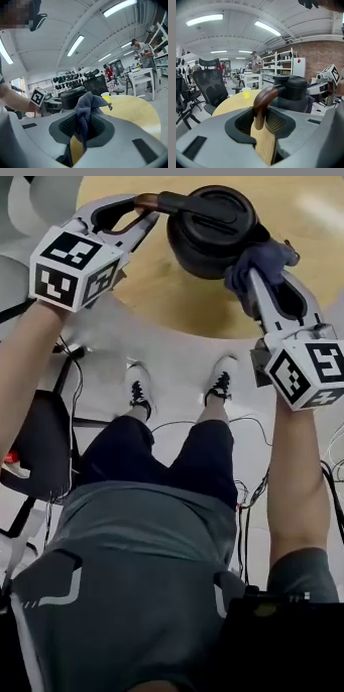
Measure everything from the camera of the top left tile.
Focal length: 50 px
From where this photo was taken, how far away is the spot at pixel (89, 82)?
1.09 metres.
How far off is the spot at pixel (110, 44) from whoever took this picture?
2.75 metres.
In terms of depth, which comes first from the camera: the spot at pixel (66, 50) or the spot at pixel (79, 58)?
The spot at pixel (66, 50).
In this picture, how far from the camera is the spot at pixel (55, 57)?
2.40 metres.
Can you estimate how far the spot at pixel (105, 42) is from the spot at pixel (66, 50)?
2.28 metres.
